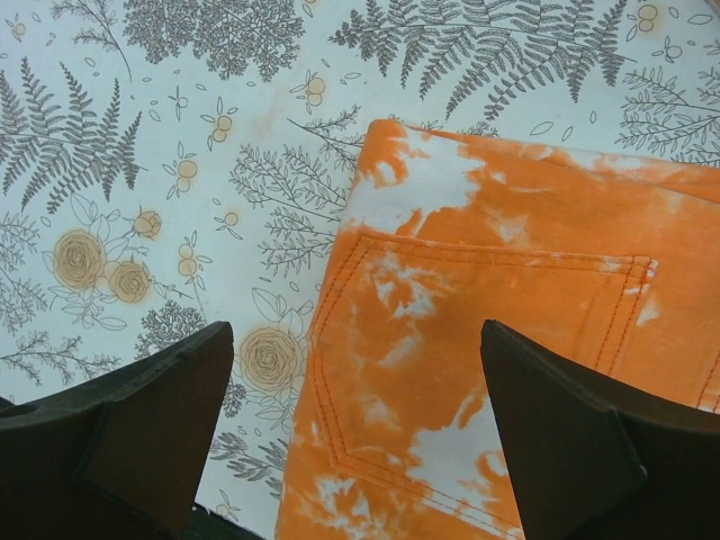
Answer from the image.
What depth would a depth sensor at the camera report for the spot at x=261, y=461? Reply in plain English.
I'd estimate 0.272 m.

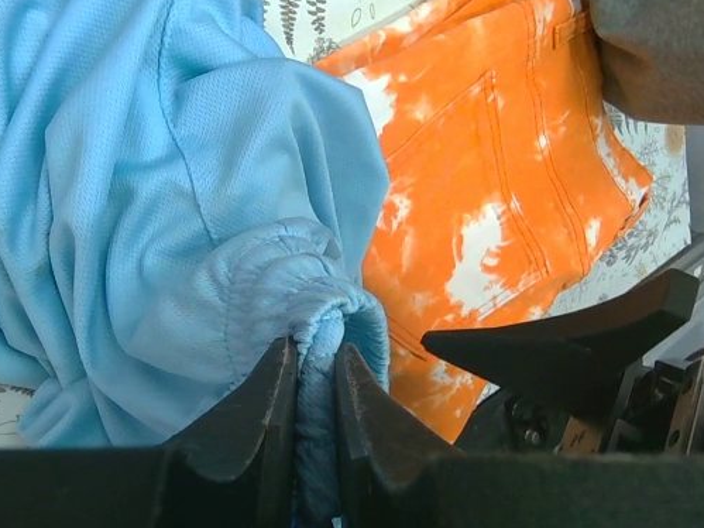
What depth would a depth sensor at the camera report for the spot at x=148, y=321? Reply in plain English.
I'd estimate 0.186 m.

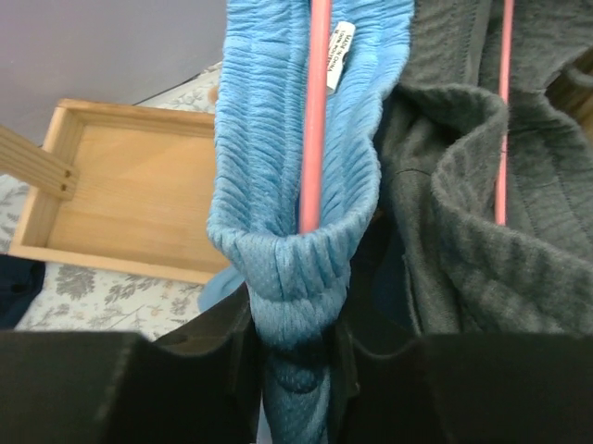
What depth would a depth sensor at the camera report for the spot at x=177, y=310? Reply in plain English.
I'd estimate 0.500 m.

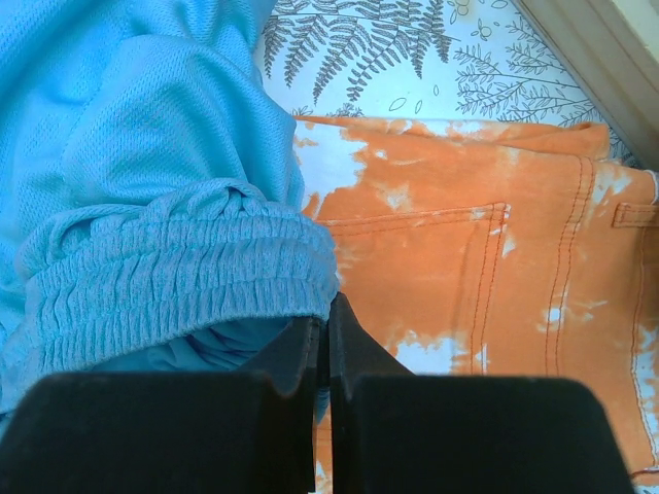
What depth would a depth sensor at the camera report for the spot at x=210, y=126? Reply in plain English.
I'd estimate 0.166 m.

